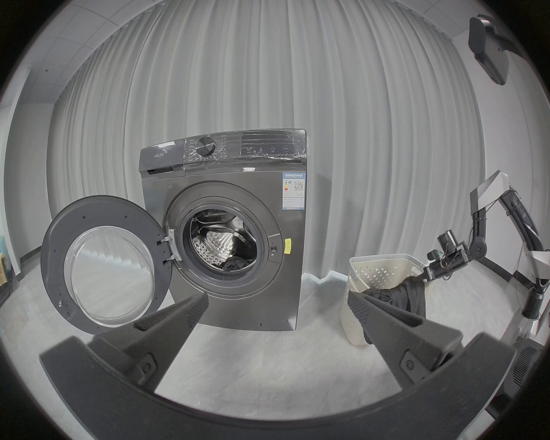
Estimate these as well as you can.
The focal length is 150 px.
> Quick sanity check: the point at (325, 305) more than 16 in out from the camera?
yes
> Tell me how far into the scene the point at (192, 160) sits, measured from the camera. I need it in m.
0.402 m
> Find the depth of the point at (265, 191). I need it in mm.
436 mm
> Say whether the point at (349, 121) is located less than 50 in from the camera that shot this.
yes
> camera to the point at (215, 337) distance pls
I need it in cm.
57.1 cm
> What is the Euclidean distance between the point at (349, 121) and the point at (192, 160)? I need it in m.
0.893 m
